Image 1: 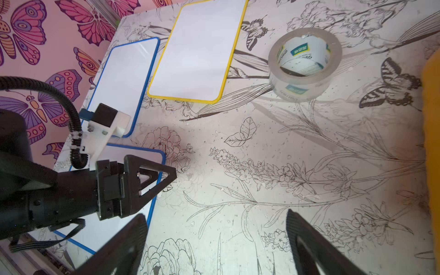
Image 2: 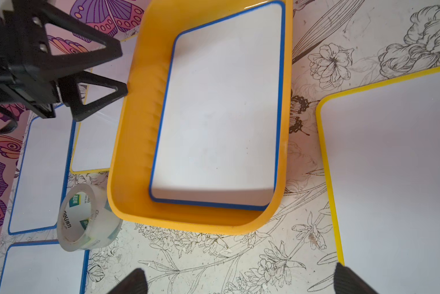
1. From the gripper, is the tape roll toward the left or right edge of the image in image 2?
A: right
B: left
B
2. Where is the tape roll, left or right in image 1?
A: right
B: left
A
